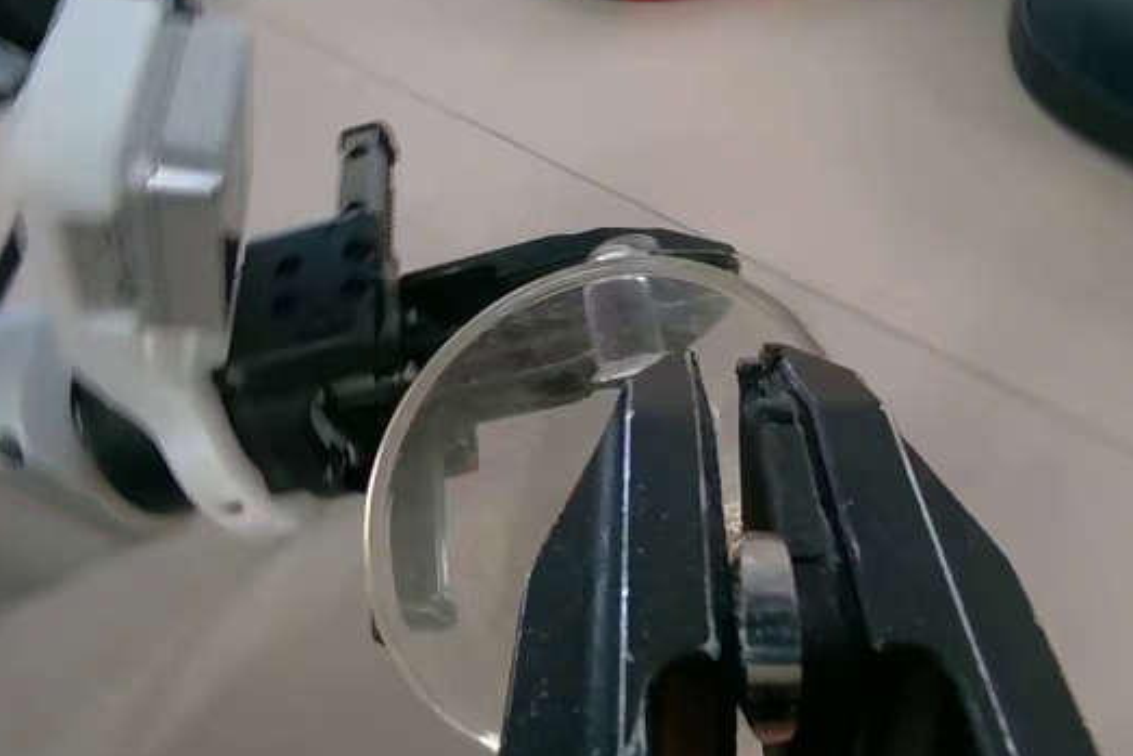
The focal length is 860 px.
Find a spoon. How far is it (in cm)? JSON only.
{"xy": [767, 650], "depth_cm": 5.8}
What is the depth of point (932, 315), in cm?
24.7
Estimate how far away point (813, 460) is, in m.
0.07
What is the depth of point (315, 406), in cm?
17.9
